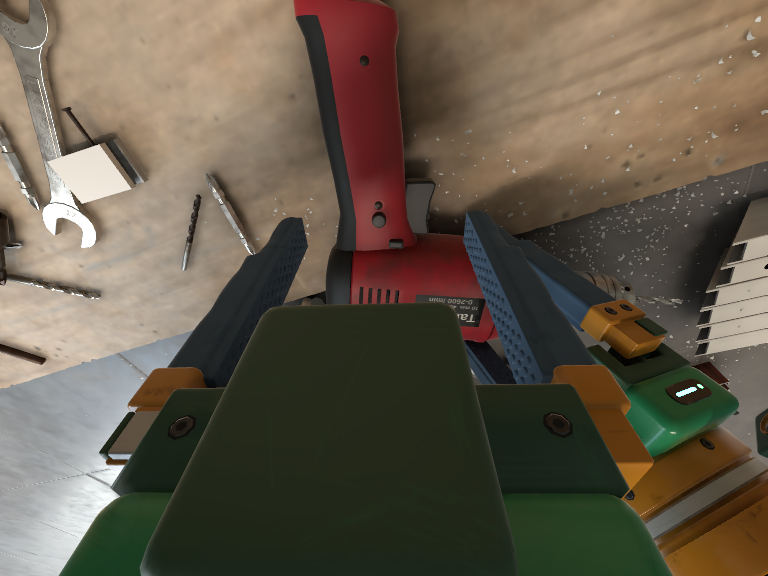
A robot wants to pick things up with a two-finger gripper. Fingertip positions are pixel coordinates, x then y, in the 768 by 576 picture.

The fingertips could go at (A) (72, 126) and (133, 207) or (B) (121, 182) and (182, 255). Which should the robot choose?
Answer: A

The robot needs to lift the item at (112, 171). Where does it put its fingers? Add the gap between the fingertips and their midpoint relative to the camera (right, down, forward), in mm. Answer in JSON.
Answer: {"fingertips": [[75, 129], [132, 204]], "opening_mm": 51, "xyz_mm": [-187, -80, 218]}

